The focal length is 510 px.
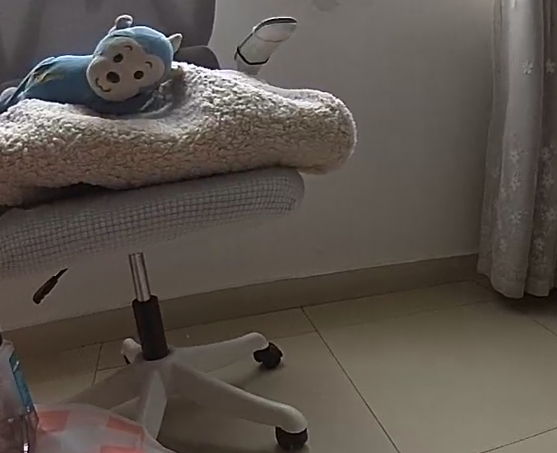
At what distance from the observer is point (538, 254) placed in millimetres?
1305

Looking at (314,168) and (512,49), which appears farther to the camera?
(512,49)

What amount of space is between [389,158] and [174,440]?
0.983 metres

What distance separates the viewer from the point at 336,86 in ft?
4.564

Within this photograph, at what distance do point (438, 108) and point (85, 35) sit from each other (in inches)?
39.27

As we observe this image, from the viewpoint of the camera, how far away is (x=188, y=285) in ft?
4.680

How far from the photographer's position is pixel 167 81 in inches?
29.12

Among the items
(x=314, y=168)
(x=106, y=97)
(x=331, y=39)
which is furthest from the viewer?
(x=331, y=39)

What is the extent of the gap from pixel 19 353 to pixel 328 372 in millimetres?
915

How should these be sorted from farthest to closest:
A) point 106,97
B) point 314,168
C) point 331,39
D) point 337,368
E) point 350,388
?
point 331,39
point 337,368
point 350,388
point 314,168
point 106,97

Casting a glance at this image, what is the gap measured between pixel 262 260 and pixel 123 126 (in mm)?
888

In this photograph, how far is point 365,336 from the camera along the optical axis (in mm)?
1272

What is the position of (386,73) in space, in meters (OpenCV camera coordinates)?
(0.298, -0.453, 1.409)

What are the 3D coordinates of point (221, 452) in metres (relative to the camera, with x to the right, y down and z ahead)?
(-0.111, 0.411, 0.867)

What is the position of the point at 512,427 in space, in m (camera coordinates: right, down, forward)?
(0.458, 0.375, 0.855)

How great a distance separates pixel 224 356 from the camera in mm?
1054

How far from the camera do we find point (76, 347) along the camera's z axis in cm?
137.5

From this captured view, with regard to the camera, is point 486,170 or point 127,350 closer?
point 127,350

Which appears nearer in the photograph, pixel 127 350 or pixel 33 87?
pixel 33 87

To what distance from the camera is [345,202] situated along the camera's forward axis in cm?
147.0

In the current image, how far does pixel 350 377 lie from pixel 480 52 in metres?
1.074

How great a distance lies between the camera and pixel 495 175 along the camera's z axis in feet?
4.433

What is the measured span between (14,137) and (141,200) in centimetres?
18.9
